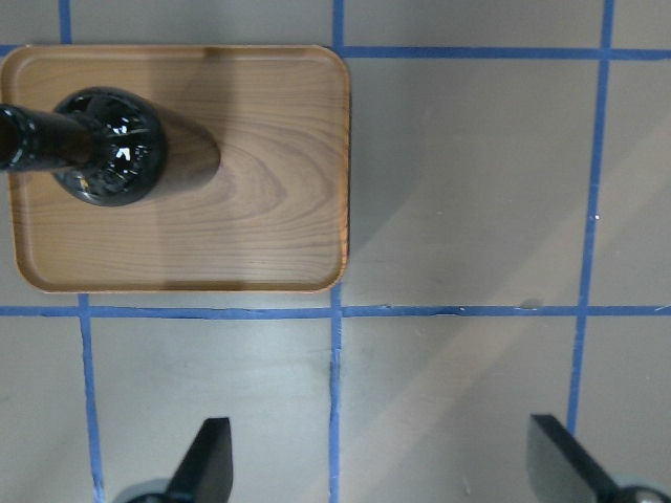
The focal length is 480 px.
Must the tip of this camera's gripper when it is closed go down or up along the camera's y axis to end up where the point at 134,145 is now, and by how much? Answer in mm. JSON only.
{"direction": "up", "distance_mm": 120}

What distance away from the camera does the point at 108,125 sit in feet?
0.897

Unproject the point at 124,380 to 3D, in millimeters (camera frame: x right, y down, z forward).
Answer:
(-214, 129, 481)

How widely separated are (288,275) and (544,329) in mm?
257

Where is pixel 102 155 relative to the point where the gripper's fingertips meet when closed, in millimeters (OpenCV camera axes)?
(-141, -110, 102)

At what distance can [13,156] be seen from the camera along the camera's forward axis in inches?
7.70

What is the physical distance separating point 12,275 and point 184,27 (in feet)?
0.933

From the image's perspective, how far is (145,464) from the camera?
0.495 metres

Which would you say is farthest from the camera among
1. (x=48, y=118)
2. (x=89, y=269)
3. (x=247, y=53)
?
(x=89, y=269)

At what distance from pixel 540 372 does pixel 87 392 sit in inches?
17.81

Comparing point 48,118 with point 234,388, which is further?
point 234,388

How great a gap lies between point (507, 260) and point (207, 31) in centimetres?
34.8

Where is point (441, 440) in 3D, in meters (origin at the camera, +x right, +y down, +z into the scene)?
(0.104, 0.194, 0.495)

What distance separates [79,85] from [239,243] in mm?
200

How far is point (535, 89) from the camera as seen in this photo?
0.443 meters

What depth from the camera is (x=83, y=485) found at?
19.60 inches

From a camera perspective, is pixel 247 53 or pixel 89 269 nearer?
pixel 247 53

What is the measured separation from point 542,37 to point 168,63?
337mm

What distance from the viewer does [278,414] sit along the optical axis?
1.599 feet

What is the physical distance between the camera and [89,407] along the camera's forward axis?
0.484 meters

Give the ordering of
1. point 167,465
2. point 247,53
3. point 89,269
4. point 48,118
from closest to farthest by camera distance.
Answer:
point 48,118 < point 247,53 < point 89,269 < point 167,465

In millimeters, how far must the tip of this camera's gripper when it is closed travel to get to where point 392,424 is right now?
354

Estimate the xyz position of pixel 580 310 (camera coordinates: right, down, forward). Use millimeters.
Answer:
(236, 59, 476)

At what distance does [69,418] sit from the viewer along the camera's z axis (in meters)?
0.486

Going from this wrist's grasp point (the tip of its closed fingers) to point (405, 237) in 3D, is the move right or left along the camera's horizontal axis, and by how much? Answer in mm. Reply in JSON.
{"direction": "right", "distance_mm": 50}

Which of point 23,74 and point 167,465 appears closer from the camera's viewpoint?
point 23,74

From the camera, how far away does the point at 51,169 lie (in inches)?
8.92
